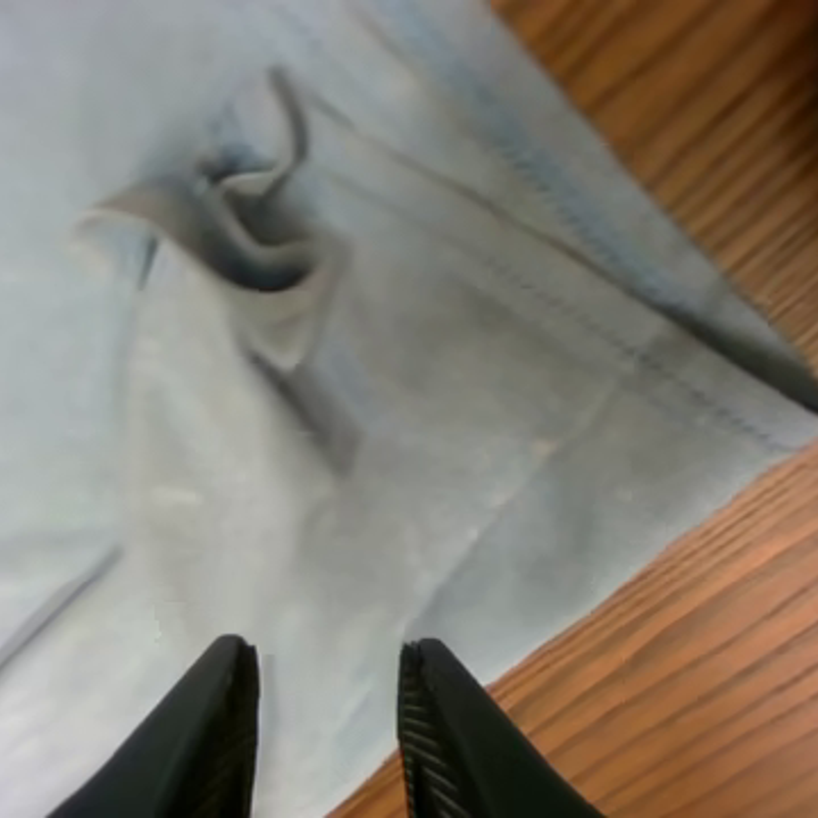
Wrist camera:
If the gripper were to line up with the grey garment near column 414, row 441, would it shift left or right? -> right
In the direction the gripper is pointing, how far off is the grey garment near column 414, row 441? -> The grey garment near column 414, row 441 is 0.075 meters ahead.
